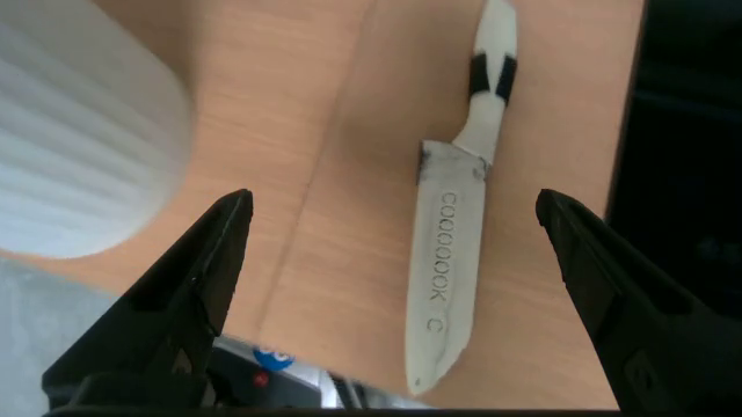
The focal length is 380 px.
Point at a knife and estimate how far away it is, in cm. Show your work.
Position in the image: (455, 162)
Endpoints: (419, 190), (484, 201)
Span in pixels = √((484 - 419)² + (201 - 190)²) = 66 px
True span ≈ 4.3 cm
Depth = focal length × true span / span in pixels = 380 × 4.3 / 66 = 24.8 cm
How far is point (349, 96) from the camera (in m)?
0.28
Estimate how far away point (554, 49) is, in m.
0.28
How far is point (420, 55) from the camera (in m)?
0.29
